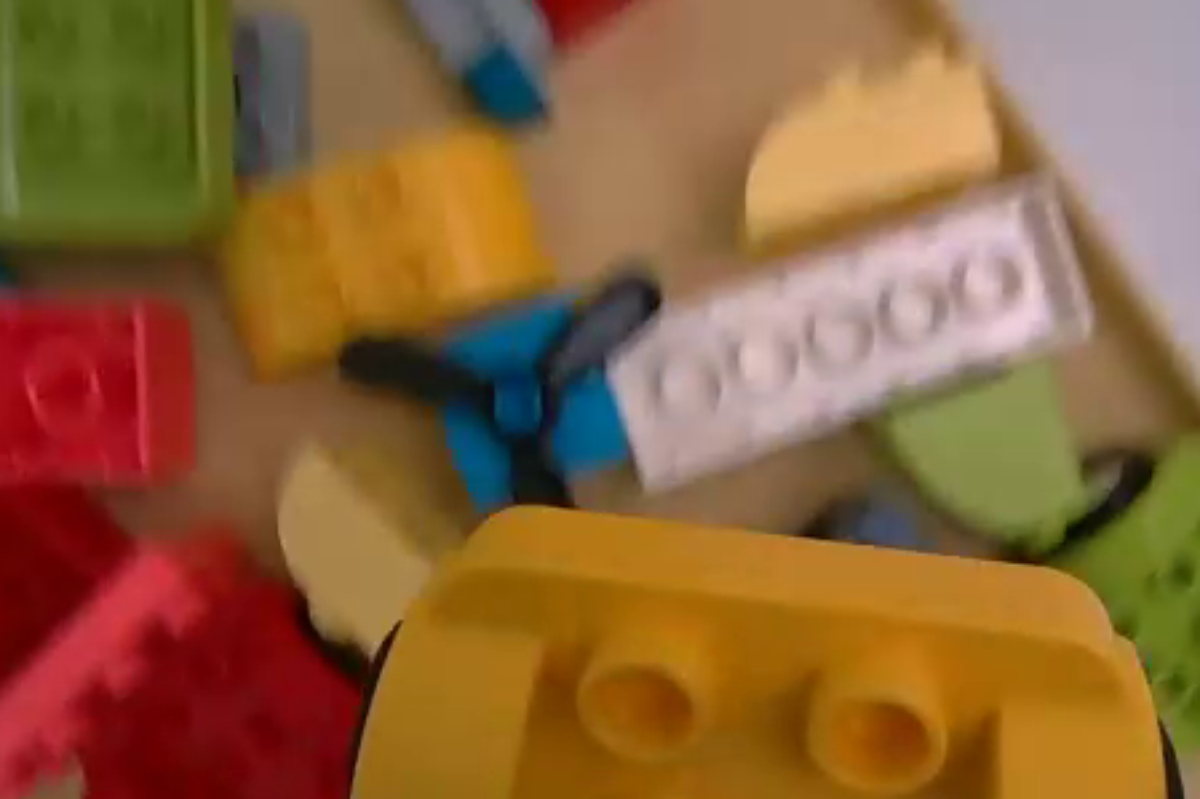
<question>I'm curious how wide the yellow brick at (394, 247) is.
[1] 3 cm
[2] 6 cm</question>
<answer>1</answer>
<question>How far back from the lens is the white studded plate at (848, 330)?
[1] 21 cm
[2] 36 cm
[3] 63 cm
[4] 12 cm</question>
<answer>1</answer>
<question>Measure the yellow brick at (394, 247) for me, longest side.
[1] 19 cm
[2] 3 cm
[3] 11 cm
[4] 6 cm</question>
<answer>4</answer>
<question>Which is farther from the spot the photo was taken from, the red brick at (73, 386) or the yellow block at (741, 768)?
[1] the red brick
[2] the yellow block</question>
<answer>1</answer>
